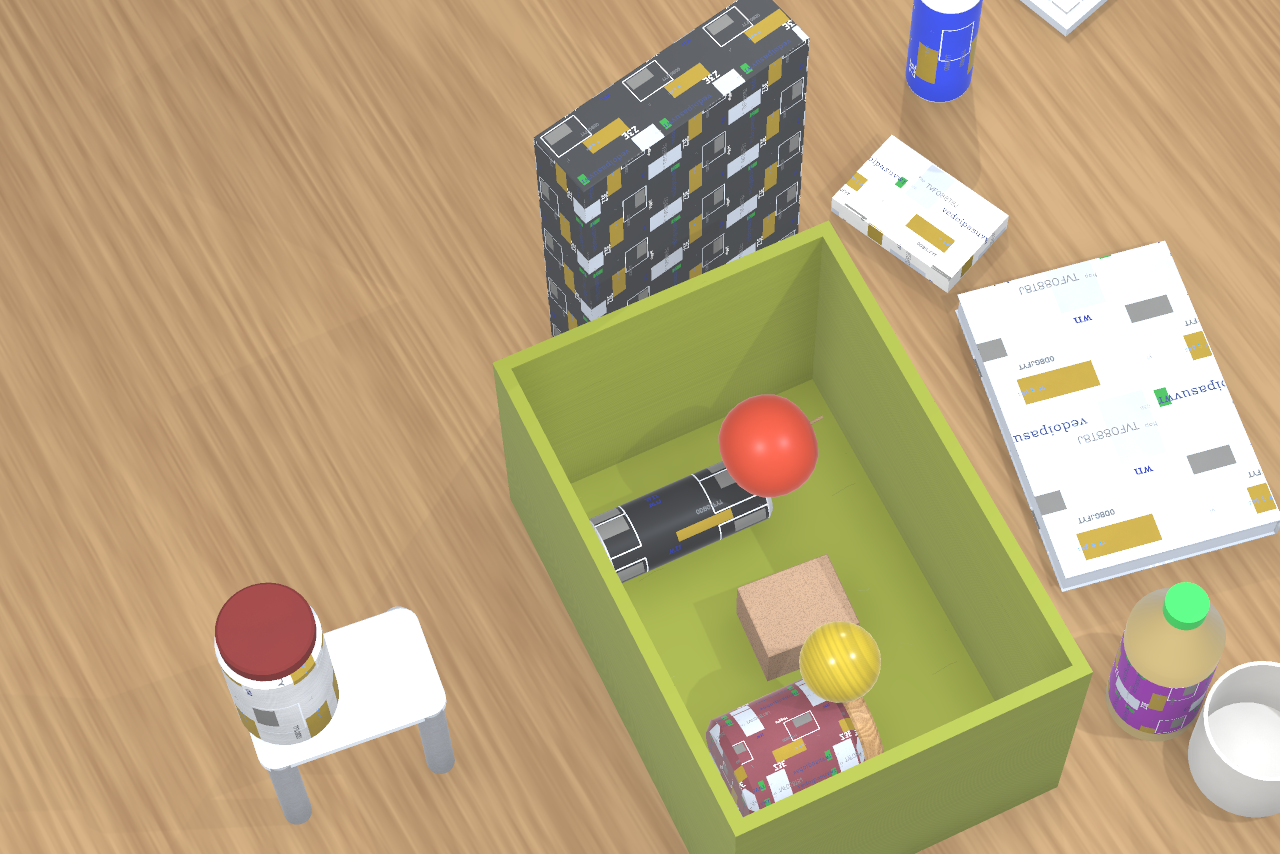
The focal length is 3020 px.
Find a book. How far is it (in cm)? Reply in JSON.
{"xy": [1116, 416], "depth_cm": 227.0}
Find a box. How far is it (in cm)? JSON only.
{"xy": [919, 213], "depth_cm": 235.7}
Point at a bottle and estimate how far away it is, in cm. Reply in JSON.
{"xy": [1165, 662], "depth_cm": 206.7}
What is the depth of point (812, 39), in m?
2.458
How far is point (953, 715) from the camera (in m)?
2.189
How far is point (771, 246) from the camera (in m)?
2.118
